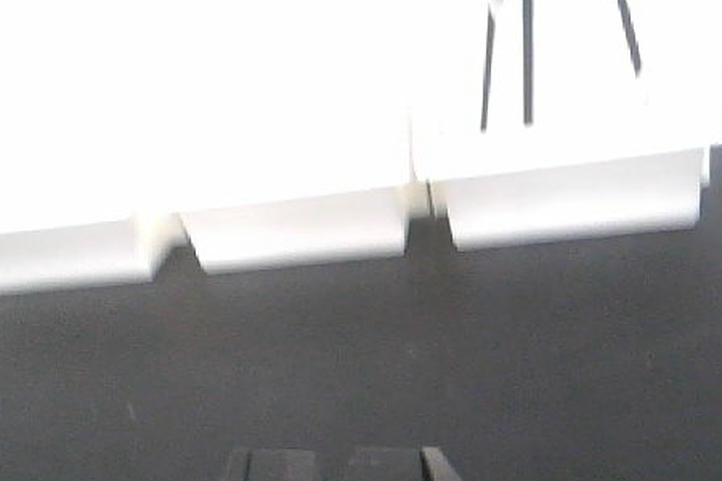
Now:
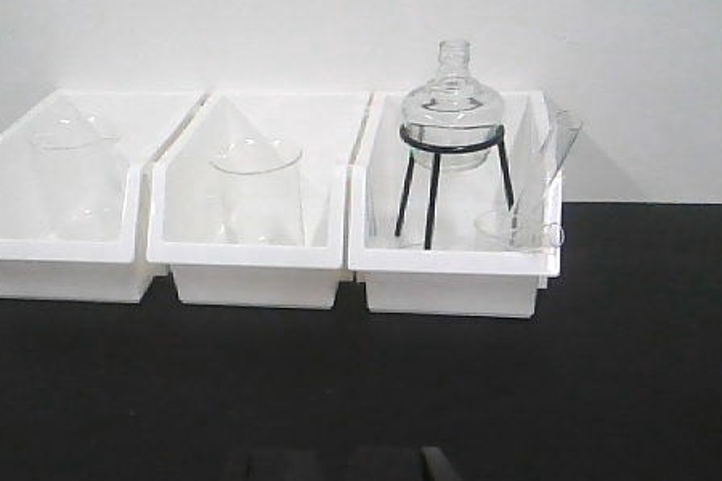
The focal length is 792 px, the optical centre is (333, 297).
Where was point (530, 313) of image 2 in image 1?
[693, 221]
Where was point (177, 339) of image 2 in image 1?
[197, 312]
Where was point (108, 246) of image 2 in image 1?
[95, 199]
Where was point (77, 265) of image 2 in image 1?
[64, 233]
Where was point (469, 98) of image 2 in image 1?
out of view
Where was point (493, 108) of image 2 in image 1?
out of view
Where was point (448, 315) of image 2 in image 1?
[570, 236]
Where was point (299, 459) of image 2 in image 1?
on the gripper
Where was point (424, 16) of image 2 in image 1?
out of view
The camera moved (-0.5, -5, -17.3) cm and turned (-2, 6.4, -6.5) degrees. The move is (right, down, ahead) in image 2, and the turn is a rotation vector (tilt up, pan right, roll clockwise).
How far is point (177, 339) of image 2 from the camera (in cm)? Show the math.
Match in image 1: (197, 312)
Lens distortion: small
Corrected for the turn = (197, 312) rotated by (2, -6.4, 6.5) degrees = (105, 263)
Disparity in y = 263 - 339 = -76 px
Pixels from centre = 263 - 297 = -34 px
Depth = (focal length * move down - pixels from centre * move ahead) / disparity = (792 * (-5) - (-34) * (-17.3)) / (-76) = (-3960 - 588.2) / (-76) = -4548.2 / (-76) = 59.8 cm
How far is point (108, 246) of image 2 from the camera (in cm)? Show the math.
Match in image 1: (95, 199)
Lens distortion: small
Corrected for the turn = (95, 199) rotated by (2, -6.4, 6.5) degrees = (8, 133)
Disparity in y = 133 - 246 = -113 px
Pixels from centre = 133 - 297 = -164 px
Depth = (focal length * move down - pixels from centre * move ahead) / disparity = (792 * (-5) - (-164) * (-17.3)) / (-113) = (-3960 - 2837.2) / (-113) = -6797.2 / (-113) = 60.2 cm
